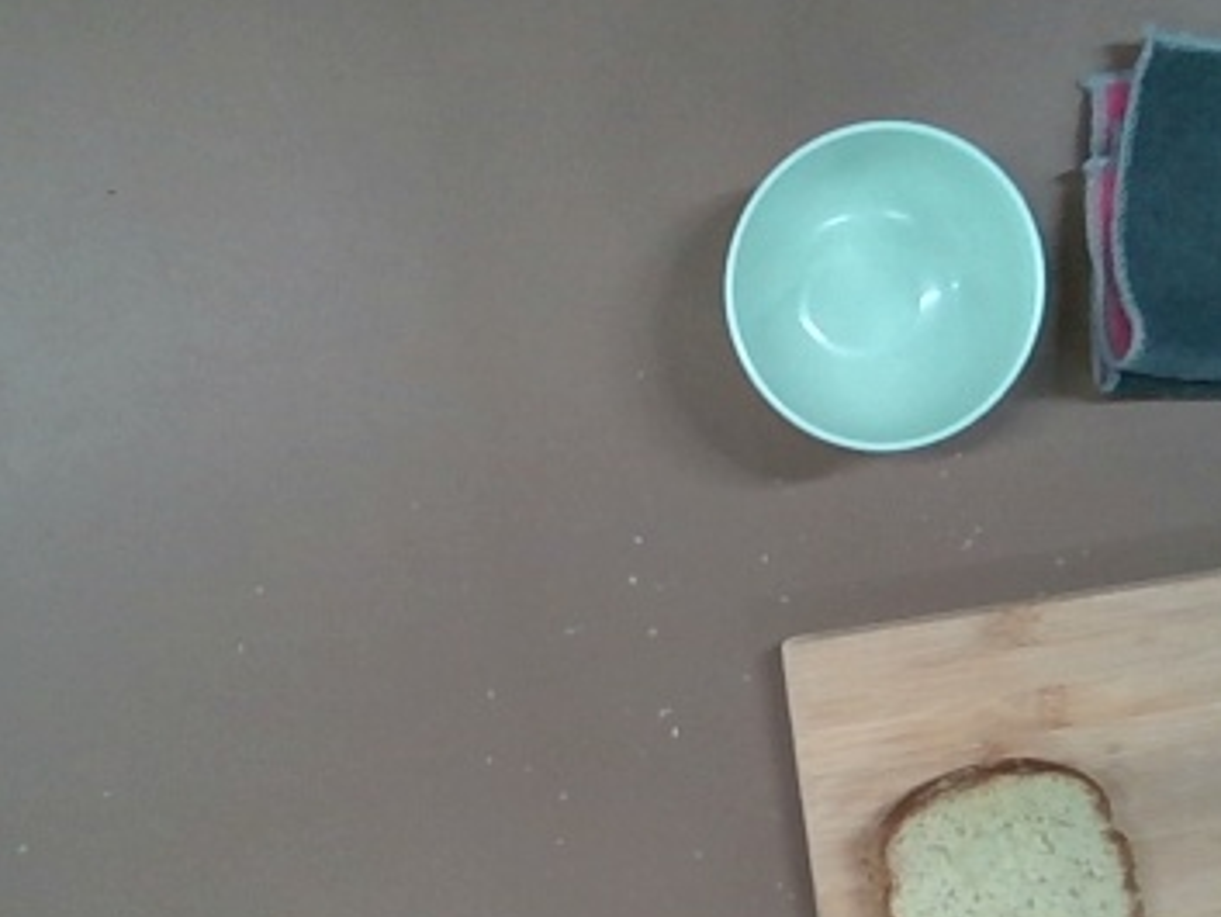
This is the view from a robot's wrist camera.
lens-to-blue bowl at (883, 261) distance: 531 mm.
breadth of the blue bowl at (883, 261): 118 mm.
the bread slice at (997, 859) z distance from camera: 559 mm.
